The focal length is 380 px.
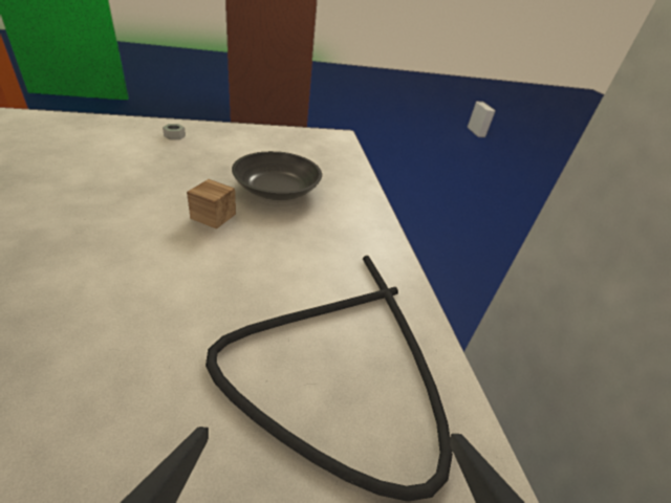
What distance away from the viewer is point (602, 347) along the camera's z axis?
21.06 inches

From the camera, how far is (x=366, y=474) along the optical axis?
0.169m

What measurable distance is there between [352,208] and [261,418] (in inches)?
8.28

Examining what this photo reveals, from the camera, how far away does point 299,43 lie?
6.625ft

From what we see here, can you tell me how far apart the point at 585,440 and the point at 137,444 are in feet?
2.083

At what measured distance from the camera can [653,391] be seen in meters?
0.466

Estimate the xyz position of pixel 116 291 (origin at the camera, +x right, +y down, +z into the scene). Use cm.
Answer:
(-13.4, 2.5, 23.3)

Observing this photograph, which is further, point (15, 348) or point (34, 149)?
point (34, 149)

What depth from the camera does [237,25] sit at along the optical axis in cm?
192.4

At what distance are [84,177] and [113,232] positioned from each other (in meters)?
0.090

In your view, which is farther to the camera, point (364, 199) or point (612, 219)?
point (612, 219)

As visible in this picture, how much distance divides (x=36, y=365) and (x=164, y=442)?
0.081 meters

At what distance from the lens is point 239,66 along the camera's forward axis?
204.4 cm

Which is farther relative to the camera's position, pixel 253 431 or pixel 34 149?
pixel 34 149

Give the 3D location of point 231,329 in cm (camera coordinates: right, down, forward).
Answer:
(-6.1, 4.5, 22.1)

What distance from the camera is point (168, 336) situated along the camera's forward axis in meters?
0.212

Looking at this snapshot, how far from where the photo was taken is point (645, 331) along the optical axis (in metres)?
0.476
